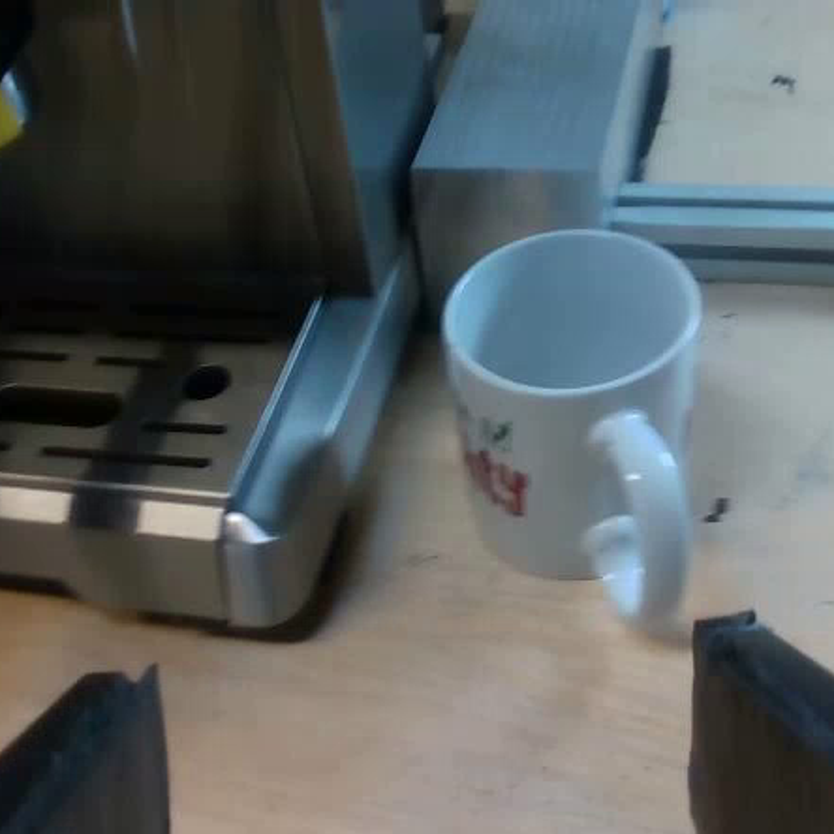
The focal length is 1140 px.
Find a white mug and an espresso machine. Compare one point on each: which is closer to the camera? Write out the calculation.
White mug: at (566, 404), depth: about 34.6 cm
Espresso machine: at (59, 432), depth: about 41.9 cm
Comparison: 34.6 < 41.9
Answer: white mug
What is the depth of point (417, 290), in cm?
49.5
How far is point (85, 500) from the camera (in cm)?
39.6
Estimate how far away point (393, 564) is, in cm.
42.8
